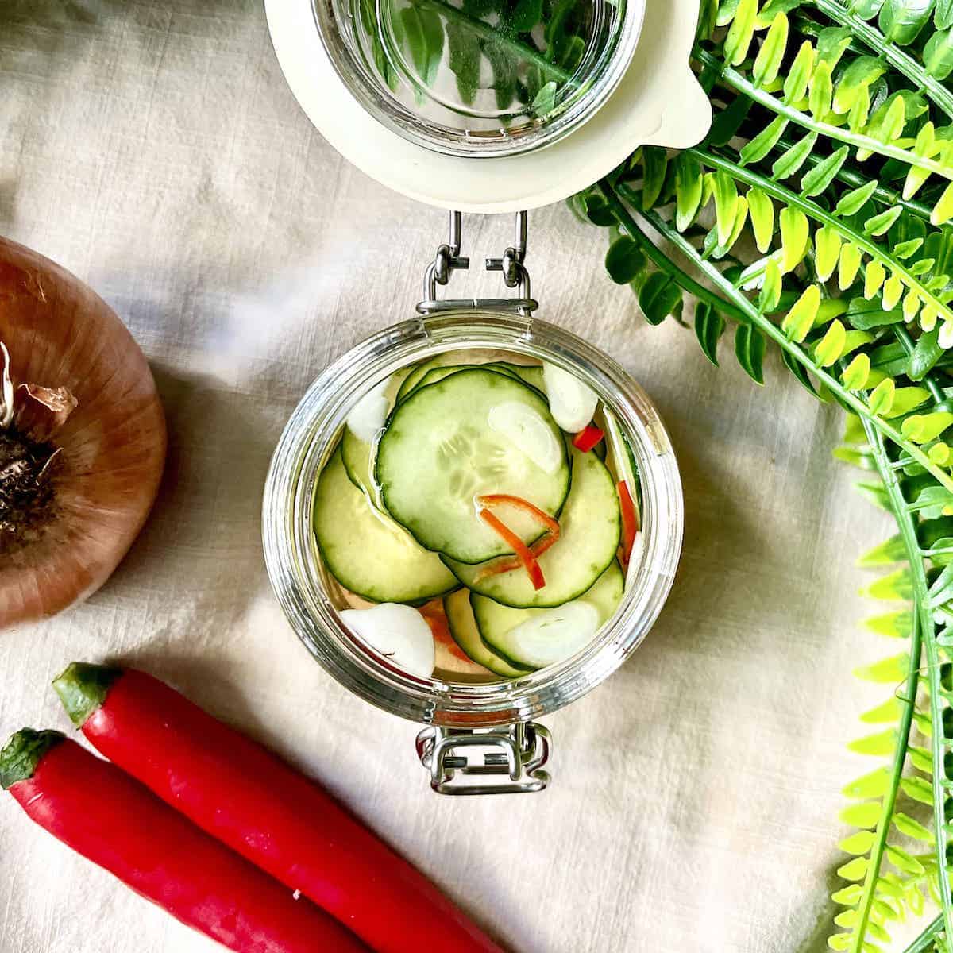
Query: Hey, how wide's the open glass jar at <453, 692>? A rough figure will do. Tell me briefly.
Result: Close to 0.09 metres.
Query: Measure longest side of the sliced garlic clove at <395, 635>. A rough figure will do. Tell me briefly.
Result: Estimated 0.02 metres.
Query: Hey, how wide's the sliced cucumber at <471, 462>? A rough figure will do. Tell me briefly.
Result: 0.04 metres, roughly.
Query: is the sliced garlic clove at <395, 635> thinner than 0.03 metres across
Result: yes
